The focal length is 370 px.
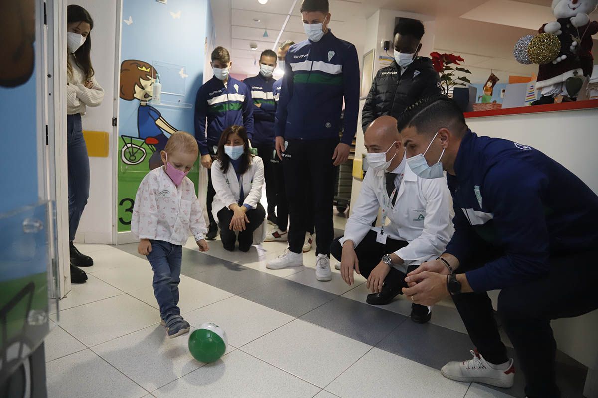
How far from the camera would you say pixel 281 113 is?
2.72m

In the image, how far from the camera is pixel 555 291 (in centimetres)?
111

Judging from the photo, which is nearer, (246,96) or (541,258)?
(541,258)

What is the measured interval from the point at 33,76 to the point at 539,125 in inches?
73.1

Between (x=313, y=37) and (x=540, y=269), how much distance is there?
1.98 meters

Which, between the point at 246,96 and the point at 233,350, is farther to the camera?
the point at 246,96

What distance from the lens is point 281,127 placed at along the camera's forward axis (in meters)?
2.74

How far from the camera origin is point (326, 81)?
2.47m

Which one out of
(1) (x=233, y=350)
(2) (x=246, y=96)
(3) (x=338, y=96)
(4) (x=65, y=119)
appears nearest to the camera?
(1) (x=233, y=350)

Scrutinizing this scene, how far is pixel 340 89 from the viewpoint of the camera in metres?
2.49

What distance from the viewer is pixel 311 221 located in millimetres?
3051

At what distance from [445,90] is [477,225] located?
228cm

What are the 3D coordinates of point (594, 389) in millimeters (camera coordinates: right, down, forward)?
(1021, 658, 1289)

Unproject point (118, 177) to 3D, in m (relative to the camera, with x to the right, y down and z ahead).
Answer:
(-1.44, -0.17, 2.96)

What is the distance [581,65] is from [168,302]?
244 cm

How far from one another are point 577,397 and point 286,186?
1876mm

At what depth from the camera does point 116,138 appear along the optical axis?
2.88 meters

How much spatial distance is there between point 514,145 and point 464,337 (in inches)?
39.9

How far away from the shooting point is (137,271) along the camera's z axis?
2379 millimetres

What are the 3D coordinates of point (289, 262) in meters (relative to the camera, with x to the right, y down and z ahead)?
(-0.07, 0.45, 2.63)

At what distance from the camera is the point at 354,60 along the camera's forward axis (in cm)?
246

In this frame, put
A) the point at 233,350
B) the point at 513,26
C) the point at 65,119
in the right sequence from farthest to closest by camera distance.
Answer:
the point at 513,26 → the point at 65,119 → the point at 233,350

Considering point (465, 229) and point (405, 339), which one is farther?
point (405, 339)
